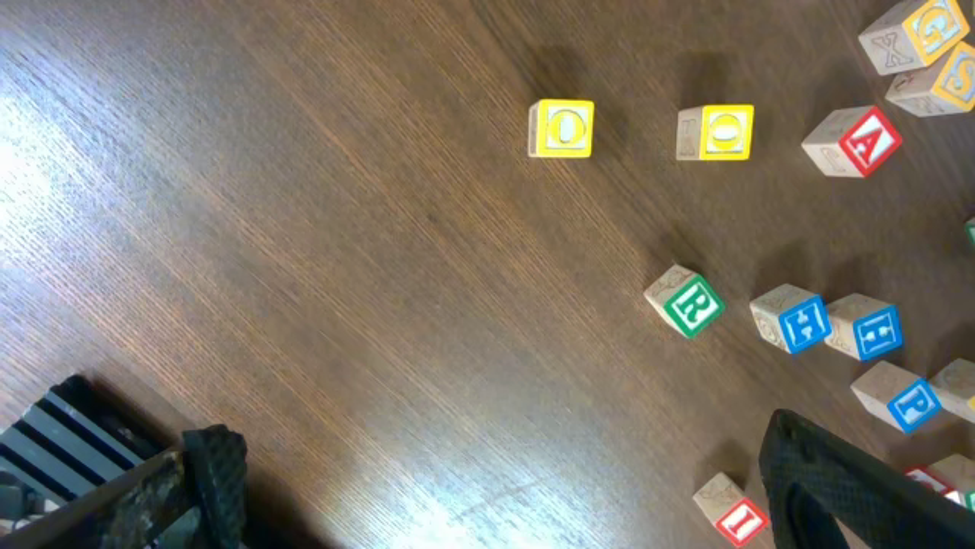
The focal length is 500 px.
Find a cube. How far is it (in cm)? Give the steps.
Position in the image: (716, 127)
Edges: (715, 105), (715, 159)
Size in the image = 159 - 105 = 54 px
Physical size: about 2.9 cm
Depth = focal length * physical size / size in the image = 500 * 2.9 / 54 = 26.9 cm
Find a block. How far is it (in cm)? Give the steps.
Position in the image: (559, 116)
Edges: (529, 128), (593, 128)
Size in the image = 593 - 529 = 64 px
Physical size: about 3.5 cm
Depth = focal length * physical size / size in the image = 500 * 3.5 / 64 = 27.3 cm
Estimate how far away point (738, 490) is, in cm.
34.7
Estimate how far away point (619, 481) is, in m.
0.36
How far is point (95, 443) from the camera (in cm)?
29.7
